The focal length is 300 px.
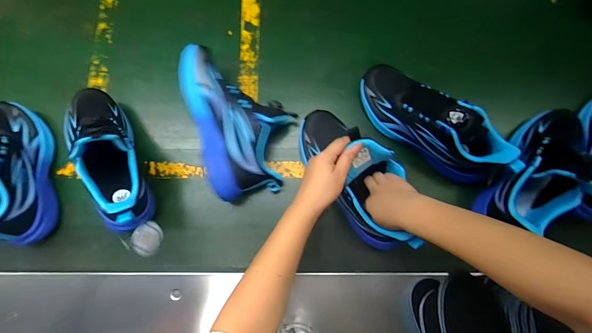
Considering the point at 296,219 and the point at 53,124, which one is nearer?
the point at 296,219

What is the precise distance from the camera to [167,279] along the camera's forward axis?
532mm

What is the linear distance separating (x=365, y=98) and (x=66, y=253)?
61.3cm

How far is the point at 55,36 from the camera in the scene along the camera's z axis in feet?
2.06

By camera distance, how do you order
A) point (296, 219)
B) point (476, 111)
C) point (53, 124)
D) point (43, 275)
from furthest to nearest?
point (53, 124) → point (43, 275) → point (476, 111) → point (296, 219)

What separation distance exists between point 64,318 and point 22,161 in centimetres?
27.1

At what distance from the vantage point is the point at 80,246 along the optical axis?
21.51 inches

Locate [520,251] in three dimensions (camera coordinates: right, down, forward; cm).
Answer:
(21.6, 8.2, 29.3)

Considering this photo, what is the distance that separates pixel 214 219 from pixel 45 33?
53.0 centimetres

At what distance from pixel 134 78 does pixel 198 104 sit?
224 mm

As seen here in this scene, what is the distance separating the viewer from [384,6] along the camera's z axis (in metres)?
0.64

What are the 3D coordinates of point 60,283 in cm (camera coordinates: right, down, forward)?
(-39.6, 19.7, 51.0)

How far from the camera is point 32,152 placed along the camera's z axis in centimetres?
53.5

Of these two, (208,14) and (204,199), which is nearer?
(204,199)

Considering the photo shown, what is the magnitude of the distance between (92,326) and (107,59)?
49.7 centimetres

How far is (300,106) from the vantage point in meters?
0.59

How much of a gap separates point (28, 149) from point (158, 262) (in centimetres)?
29.9

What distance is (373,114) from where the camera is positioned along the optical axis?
0.55 meters

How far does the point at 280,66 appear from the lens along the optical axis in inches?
23.38

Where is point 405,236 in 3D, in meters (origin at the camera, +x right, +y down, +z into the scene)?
(0.150, 0.096, 0.415)

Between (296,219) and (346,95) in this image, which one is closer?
(296,219)

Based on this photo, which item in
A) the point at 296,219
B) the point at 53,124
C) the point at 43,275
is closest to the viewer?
the point at 296,219

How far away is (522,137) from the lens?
0.53 m
